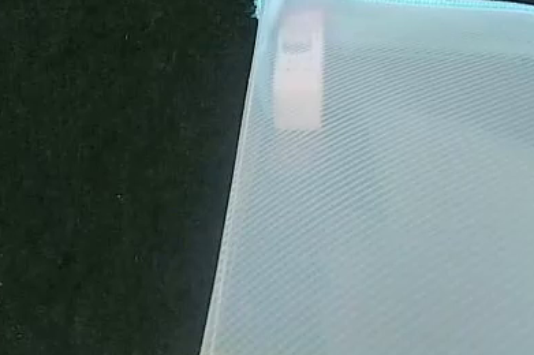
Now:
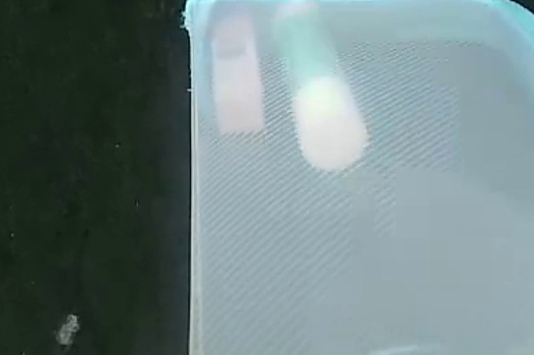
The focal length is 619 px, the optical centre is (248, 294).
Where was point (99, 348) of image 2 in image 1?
out of view
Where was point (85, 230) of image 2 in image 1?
[78, 282]
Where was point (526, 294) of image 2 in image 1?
out of view
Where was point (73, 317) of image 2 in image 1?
out of view
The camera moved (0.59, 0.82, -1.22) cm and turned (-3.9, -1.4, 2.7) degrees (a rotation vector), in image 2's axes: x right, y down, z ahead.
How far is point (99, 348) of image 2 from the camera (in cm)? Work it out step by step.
Match in image 1: out of view, so can't triangulate
Estimated depth: about 25.0 cm
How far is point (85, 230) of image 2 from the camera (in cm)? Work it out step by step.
Match in image 1: (78, 282)
Lens distortion: small
Without the rotation = (78, 282) rotated by (3.9, 1.4, -2.7) degrees = (92, 248)
Parallax in y = 248 - 230 = 18 px
Pixels from centre = 248 - 294 = -46 px
Depth = (focal length * move down - pixels from centre * move ahead) / parallax = (619 * 0.82 - (-46) * (-1.22)) / 18 = (507.58 - 56.12) / 18 = 451.46 / 18 = 25.1 cm
